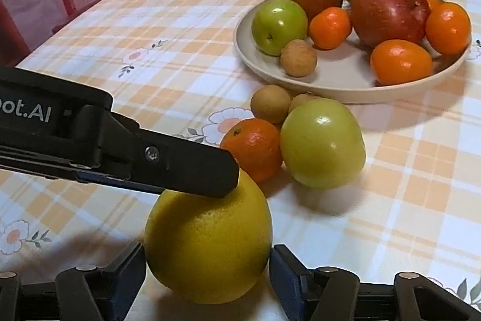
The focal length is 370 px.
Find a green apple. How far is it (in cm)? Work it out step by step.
Position in the image: (322, 146)
Edges: (307, 101), (336, 187)
Span in pixels = √((336 − 307)² + (187 − 101)²) = 91 px
True span ≈ 4.5 cm
Depth = focal length × true span ÷ span in pixels = 370 × 4.5 ÷ 91 = 18.3 cm
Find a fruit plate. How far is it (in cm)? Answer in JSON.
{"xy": [342, 77], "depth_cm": 25.3}
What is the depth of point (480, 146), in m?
0.180
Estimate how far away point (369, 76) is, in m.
0.245
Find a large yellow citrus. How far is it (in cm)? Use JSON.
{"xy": [206, 249], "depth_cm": 12.4}
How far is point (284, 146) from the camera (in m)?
0.188
